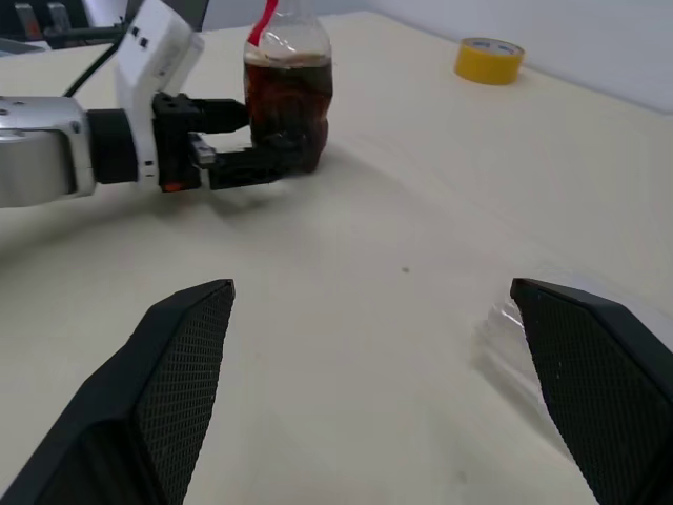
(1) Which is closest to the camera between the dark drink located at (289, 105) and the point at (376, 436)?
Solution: the point at (376, 436)
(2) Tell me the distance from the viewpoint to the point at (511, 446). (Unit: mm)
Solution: around 191mm
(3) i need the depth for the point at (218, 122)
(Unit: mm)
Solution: around 308mm
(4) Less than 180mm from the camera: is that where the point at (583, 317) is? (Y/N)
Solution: Y
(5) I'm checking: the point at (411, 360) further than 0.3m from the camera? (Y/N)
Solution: N
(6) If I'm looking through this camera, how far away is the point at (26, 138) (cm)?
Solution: around 22.0cm
